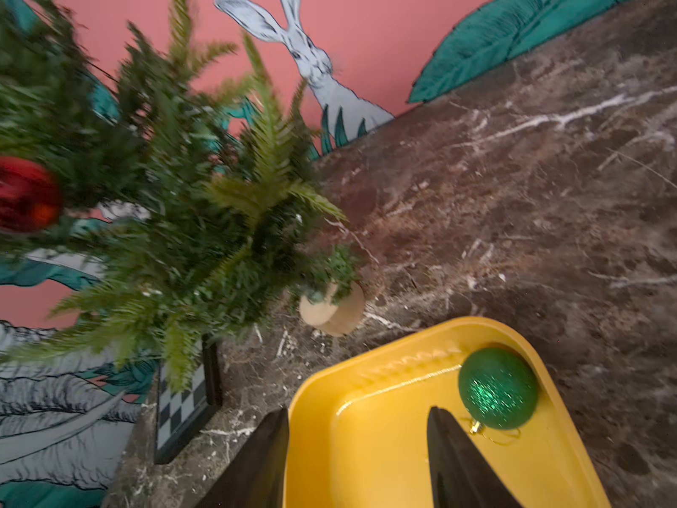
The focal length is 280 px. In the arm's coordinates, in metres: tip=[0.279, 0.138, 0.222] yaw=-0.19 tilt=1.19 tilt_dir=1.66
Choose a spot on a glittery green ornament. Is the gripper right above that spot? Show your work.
Glittery green ornament: at (496, 378)
Spot straight below the gripper: (498, 461)
Offset right in the image: about 0.023 m
Offset up in the image: about 0.045 m
Image right, in the arm's axes = (cos(yaw), sin(yaw)) = (cos(-0.19), sin(-0.19)) = (0.982, -0.189)
Image up, in the arm's axes = (-sin(yaw), cos(yaw)) = (0.189, 0.982)
Move = offset right * image right + offset up * image up = 0.023 * (0.982, -0.189) + 0.045 * (0.189, 0.982) = (0.031, 0.040) m
Goal = tip + move = (0.279, 0.138) + (0.031, 0.040) = (0.310, 0.178) m
Length of the move = sqrt(0.031^2 + 0.040^2) = 0.051 m
Lined up (within 0.02 m)? 0.051 >= 0.02, so no
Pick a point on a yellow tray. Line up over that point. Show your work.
Yellow tray: at (361, 406)
Spot straight below the gripper: (498, 461)
Offset right in the image: about -0.130 m
Offset up in the image: about 0.051 m
Image right, in the arm's axes = (cos(yaw), sin(yaw)) = (cos(-0.19), sin(-0.19)) = (0.982, -0.189)
Image up, in the arm's axes = (-sin(yaw), cos(yaw)) = (0.189, 0.982)
Move = offset right * image right + offset up * image up = -0.130 * (0.982, -0.189) + 0.051 * (0.189, 0.982) = (-0.118, 0.075) m
Goal = tip + move = (0.279, 0.138) + (-0.118, 0.075) = (0.161, 0.213) m
Length of the move = sqrt((-0.118)^2 + 0.075^2) = 0.140 m
Lined up already (within 0.02 m)? 0.140 >= 0.02, so no
